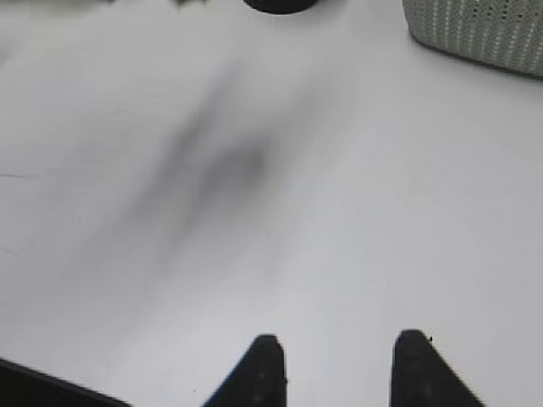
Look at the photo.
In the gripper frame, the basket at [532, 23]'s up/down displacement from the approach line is 0.042 meters up.
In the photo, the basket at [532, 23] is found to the right of the gripper.
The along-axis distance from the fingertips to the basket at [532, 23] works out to 0.361 meters.
